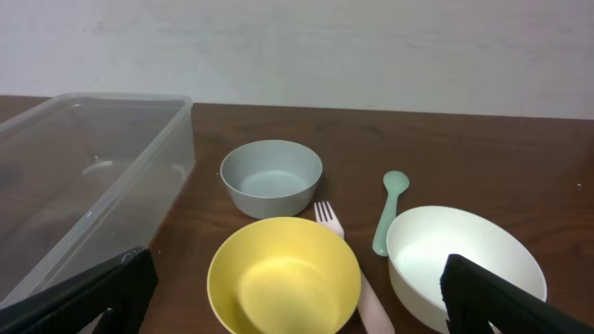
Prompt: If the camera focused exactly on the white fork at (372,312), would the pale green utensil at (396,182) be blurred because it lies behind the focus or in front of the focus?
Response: behind the focus

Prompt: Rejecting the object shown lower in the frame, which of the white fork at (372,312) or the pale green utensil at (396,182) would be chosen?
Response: the pale green utensil

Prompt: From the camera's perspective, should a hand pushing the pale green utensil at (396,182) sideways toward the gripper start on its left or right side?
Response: right

